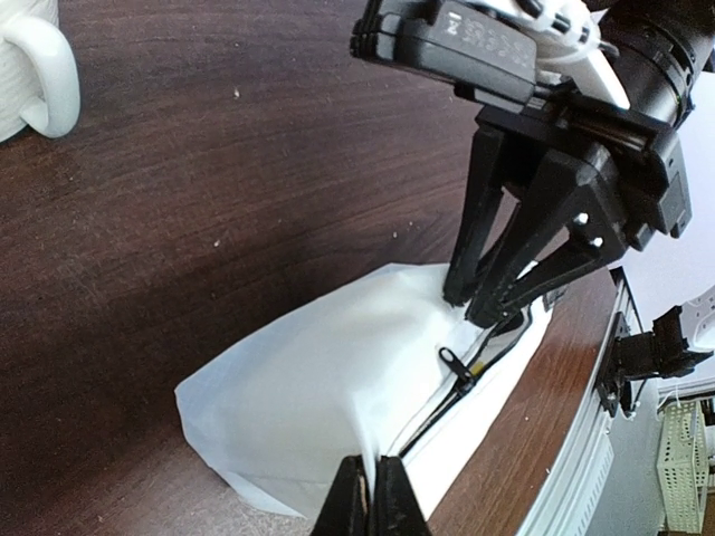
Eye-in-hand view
1. Estimate the true distance between pixel x=275, y=160 and pixel x=493, y=144. Roughly is fine.
14 centimeters
2. What margin of depth does pixel x=187, y=219 have over pixel x=324, y=403? Roughly is fine.
8 centimeters
3. Depth estimate for pixel x=651, y=85, please. Roughly is fine.
11 centimeters
4. Which is the far one, pixel x=275, y=160 or pixel x=493, y=144?
pixel x=275, y=160
5. Estimate the distance from the camera to pixel x=650, y=188. Roughly is fine.
10 centimeters
6. So how far away from us is pixel x=179, y=341 in this picture? Roughly is fine.
17 centimeters
